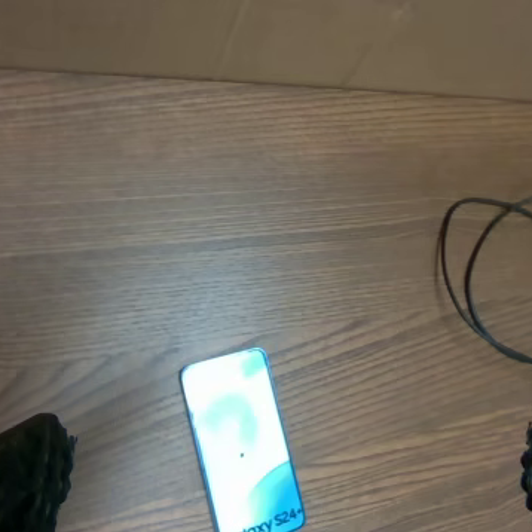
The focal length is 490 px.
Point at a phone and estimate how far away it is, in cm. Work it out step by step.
Pixel: (250, 480)
Endpoints: (200, 458), (285, 437)
Size in the image = √((285 - 200)² + (458 - 437)²) = 88 px
True size ≈ 7.4 cm
Distance = focal length · true size / size in the image = 490 · 7.4 / 88 = 41.2 cm
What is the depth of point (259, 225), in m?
0.466
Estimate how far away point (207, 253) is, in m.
0.442
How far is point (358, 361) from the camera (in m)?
0.475
